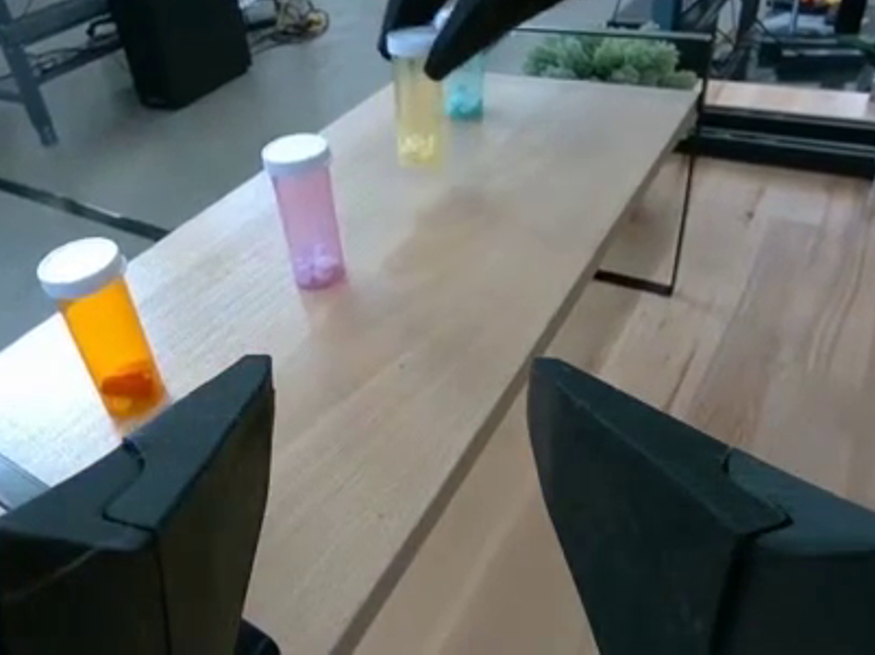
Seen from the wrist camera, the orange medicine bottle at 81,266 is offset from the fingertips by 3.8 inches to the left.
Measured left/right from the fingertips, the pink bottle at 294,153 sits 1.3 inches to the left.
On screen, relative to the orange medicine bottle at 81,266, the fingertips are lower.
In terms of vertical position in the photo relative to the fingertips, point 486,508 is further down.
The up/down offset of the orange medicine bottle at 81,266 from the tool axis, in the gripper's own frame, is 0.8 inches down.
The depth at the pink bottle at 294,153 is 10.7 inches.
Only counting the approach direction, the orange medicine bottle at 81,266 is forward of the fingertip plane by 4.5 inches.
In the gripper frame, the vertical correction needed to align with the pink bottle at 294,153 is 0.2 inches up.
